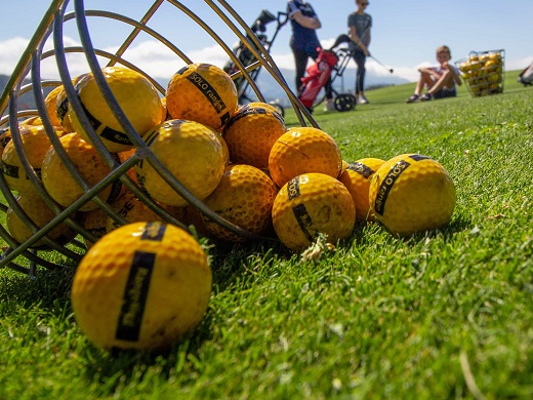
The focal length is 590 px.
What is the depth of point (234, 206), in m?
0.216
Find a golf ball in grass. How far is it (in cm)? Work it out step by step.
Position in the image: (141, 287)
Edges: (76, 319), (205, 255)
Span in the image = sqrt((205 - 76)^2 + (319 - 255)^2) = 144 px
Actual span ≈ 4.3 cm
Distance from the camera = focal length * actual span / span in the image = 590 * 4.3 / 144 = 17.6 cm
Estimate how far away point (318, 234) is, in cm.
21.0
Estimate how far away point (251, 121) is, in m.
0.243
